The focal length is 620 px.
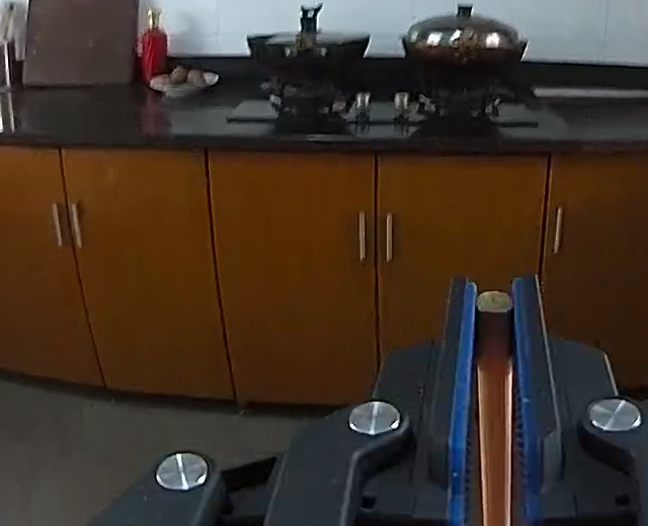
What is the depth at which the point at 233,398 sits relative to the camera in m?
1.607

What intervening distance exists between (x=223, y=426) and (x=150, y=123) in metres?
0.754

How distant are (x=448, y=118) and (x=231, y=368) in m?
0.814

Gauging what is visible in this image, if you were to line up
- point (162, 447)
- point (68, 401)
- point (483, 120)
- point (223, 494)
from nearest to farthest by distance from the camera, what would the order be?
point (223, 494) → point (483, 120) → point (162, 447) → point (68, 401)

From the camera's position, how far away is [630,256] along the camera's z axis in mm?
1334

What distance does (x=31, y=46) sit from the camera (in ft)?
5.795

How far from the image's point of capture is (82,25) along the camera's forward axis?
1.732 metres

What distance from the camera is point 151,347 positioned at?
61.56 inches

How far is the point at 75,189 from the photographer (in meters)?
1.398

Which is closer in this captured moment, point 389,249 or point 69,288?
point 389,249

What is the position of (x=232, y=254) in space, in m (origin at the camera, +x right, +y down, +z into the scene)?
(-0.209, -0.015, 1.419)

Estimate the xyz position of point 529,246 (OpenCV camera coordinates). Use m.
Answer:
(0.454, -0.032, 1.342)

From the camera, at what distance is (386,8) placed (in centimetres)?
167.4

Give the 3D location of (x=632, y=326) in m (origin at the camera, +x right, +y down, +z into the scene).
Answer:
(0.750, 0.180, 1.420)

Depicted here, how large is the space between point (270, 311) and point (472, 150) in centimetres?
59.7

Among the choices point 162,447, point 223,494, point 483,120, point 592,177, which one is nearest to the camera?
point 223,494

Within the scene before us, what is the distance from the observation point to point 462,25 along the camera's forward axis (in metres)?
1.352

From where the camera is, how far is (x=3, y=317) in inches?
62.80

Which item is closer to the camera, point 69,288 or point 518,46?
point 518,46

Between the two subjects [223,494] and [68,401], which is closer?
[223,494]

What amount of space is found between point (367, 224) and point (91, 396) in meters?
0.948

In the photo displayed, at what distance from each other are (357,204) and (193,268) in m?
0.419

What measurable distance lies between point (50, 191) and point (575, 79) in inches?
58.62
